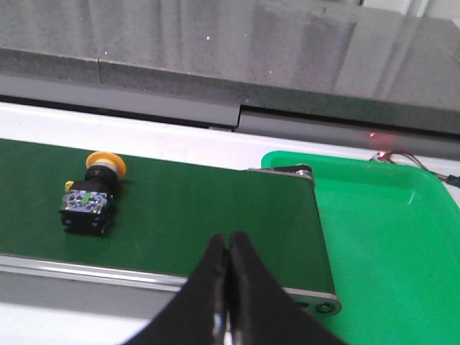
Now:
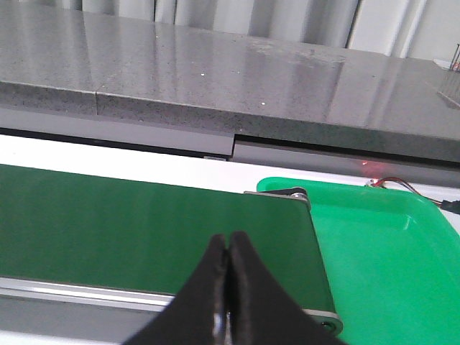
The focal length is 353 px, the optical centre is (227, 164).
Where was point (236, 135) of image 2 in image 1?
[241, 106]
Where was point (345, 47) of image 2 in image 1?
[359, 3]
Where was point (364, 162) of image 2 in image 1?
[372, 134]
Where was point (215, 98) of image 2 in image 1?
[221, 66]
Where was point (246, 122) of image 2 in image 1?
[252, 92]
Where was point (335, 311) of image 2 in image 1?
[334, 291]
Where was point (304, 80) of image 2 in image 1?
[314, 44]
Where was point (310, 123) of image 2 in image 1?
[319, 94]
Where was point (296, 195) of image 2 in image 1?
[301, 172]
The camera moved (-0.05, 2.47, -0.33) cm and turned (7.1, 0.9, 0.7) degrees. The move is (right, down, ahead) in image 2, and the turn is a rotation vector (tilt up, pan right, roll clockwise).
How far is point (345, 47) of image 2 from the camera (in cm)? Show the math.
Same point in image 1: (359, 3)
Lens distortion: small
Without the rotation = (359, 3) rotated by (-7.1, -0.9, -0.7) degrees = (345, 53)
Disparity in y = 53 - 47 = 6 px, too small to triangulate
Estimated depth ~ 110.0 cm
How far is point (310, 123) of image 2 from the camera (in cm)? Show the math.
Same point in image 1: (319, 94)
Lens distortion: small
Without the rotation = (319, 94) rotated by (-7.1, -0.9, -0.7) degrees = (311, 138)
Disparity in y = 138 - 123 = 15 px
Pixels from centre = 138 - 164 = -26 px
Depth = (focal length * move down - pixels from centre * move ahead) / disparity = (353 * 2.47 - (-26) * (-0.33)) / 15 = (871.91 - 8.58) / 15 = 863.33 / 15 = 57.6 cm
